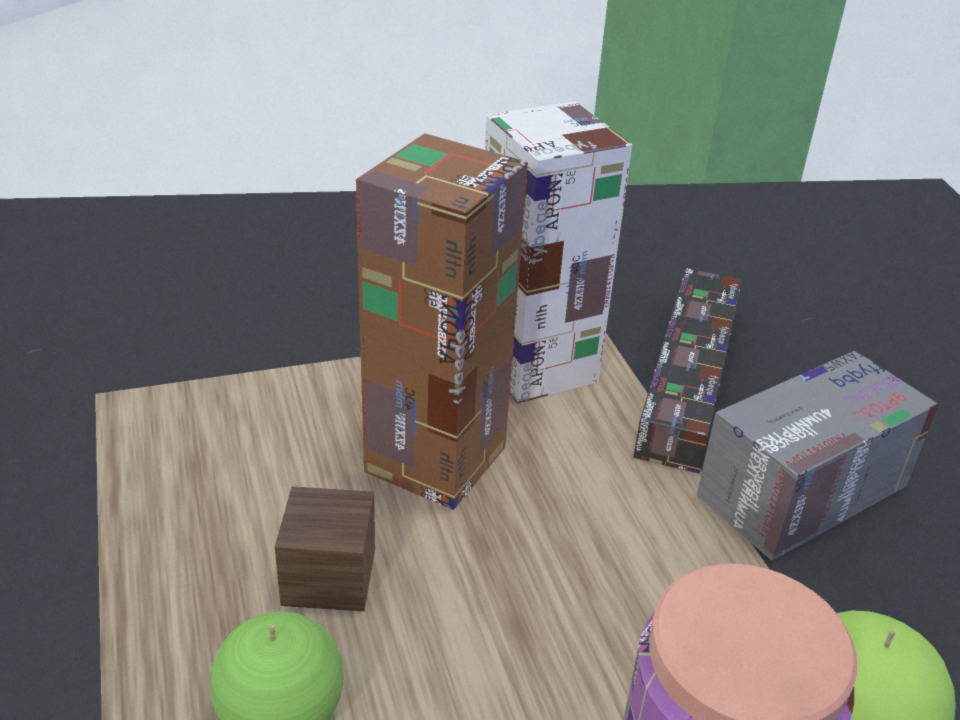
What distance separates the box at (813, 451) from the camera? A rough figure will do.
62 cm
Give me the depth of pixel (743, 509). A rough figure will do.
66 cm
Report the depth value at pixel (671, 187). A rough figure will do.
106 cm
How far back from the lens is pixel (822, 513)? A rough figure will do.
65 cm
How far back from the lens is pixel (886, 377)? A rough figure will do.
69 cm
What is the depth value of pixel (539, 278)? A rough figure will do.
70 cm
